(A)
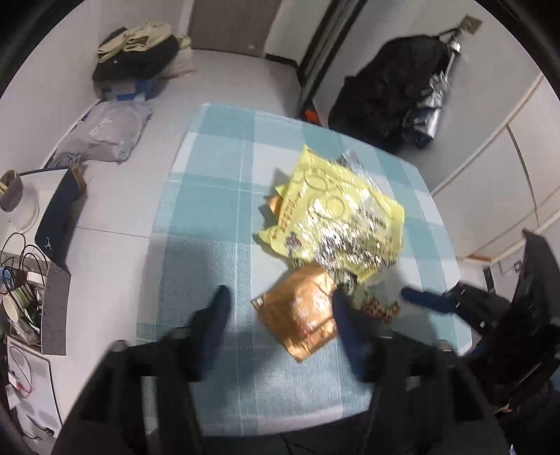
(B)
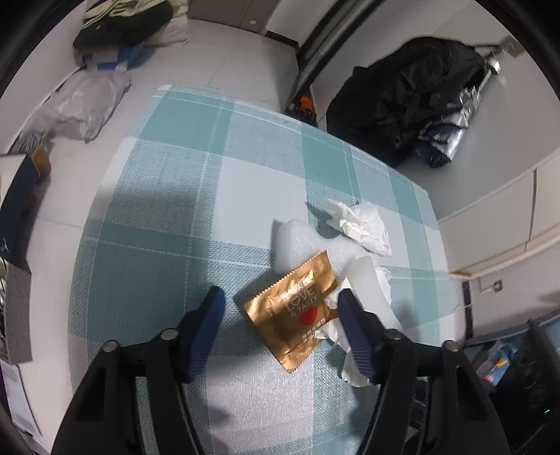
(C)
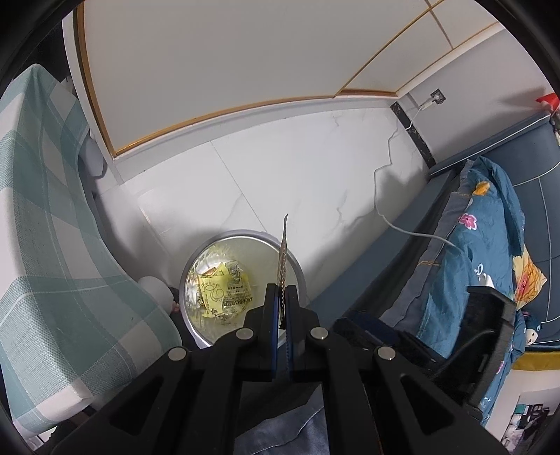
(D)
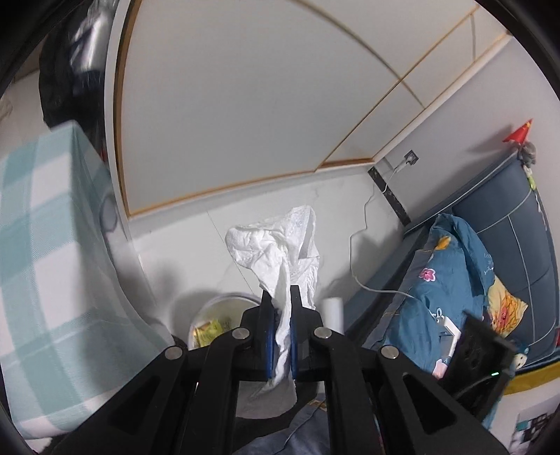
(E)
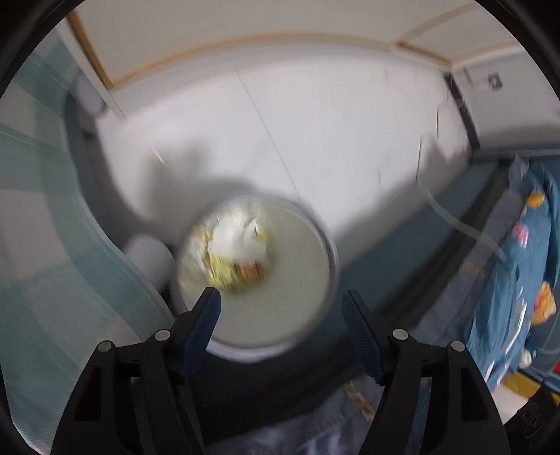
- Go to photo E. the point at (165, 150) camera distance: 0.381 meters
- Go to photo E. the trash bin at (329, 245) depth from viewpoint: 0.266 meters
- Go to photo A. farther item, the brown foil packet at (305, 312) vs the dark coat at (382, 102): the dark coat
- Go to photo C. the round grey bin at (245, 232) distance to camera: 0.335 meters
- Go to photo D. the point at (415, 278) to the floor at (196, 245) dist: 0.663 meters
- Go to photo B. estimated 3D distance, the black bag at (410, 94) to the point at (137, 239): 0.459 meters
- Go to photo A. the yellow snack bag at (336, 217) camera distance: 0.179 meters
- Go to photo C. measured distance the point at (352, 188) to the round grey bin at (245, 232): 0.575 meters
